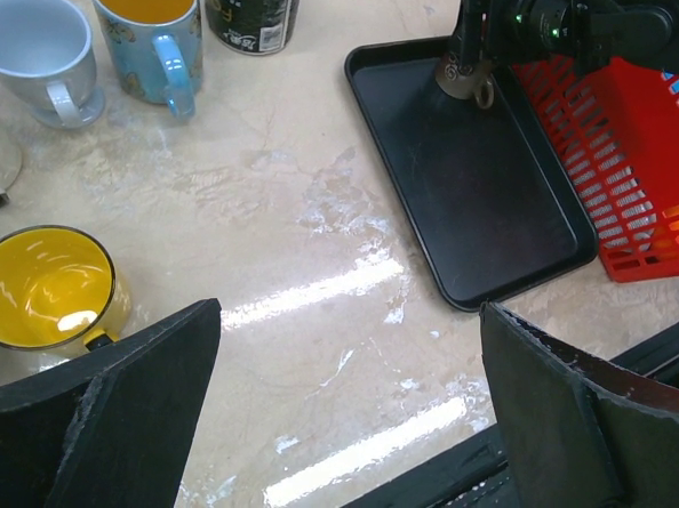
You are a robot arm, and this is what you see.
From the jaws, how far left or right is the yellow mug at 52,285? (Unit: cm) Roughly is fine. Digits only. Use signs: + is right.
-26

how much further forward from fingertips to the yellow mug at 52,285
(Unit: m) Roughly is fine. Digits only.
0.13

